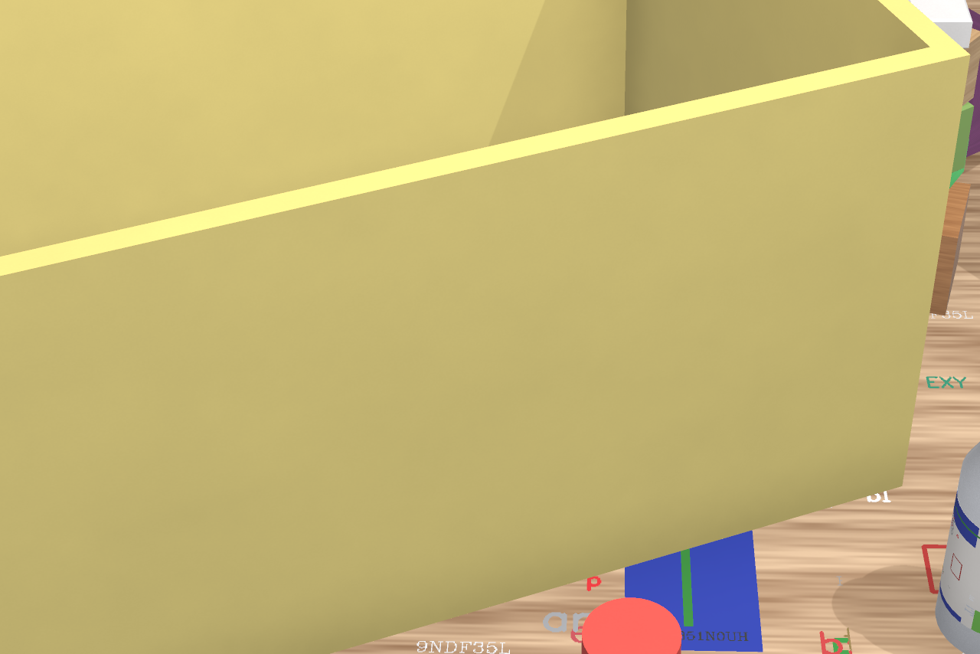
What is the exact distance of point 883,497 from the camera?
31.02 inches

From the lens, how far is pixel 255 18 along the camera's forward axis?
87.3cm

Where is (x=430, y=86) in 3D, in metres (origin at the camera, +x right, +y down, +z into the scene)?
(-0.031, -0.126, 0.931)

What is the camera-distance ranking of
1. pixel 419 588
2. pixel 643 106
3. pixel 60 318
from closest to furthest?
pixel 60 318, pixel 419 588, pixel 643 106

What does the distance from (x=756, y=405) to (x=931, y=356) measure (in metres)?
0.17

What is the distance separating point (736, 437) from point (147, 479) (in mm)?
245

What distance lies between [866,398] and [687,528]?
0.09 m

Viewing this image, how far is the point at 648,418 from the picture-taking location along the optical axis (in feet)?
2.33

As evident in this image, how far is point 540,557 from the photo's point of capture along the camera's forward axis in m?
0.74

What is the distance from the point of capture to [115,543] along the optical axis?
2.140 feet

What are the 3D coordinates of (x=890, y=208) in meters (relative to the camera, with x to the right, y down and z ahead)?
(0.154, -0.046, 0.687)

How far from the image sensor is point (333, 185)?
1.974 feet

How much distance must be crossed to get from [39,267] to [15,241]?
1.128 feet

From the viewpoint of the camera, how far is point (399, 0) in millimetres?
894

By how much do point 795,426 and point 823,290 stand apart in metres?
0.07

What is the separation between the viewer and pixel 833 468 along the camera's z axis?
0.77 meters

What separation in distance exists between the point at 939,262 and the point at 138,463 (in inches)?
16.66

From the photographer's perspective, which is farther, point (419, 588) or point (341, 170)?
point (341, 170)

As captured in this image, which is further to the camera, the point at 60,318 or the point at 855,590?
the point at 855,590

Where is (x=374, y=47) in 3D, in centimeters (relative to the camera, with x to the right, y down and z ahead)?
(-5.9, -14.2, 90.6)

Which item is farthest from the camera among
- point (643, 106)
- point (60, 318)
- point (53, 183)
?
point (643, 106)

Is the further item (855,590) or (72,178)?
(72,178)

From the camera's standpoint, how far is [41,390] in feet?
1.97
